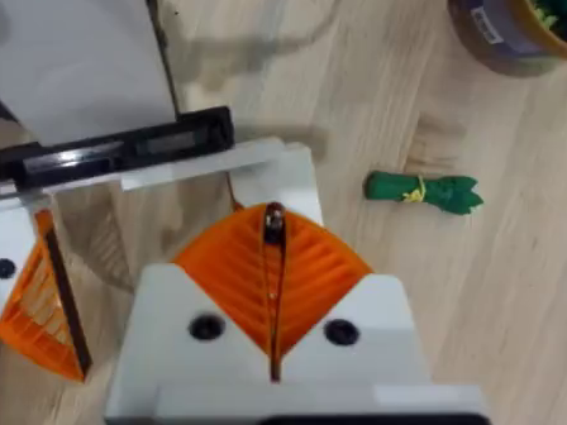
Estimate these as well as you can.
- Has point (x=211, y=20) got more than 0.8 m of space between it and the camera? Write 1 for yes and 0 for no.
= 0
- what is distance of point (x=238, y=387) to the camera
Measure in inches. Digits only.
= 4.2
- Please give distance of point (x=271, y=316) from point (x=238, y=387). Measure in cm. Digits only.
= 4.2
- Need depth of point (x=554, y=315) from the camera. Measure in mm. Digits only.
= 466
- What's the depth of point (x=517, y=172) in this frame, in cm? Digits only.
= 43.7
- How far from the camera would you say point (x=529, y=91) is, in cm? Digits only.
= 42.7
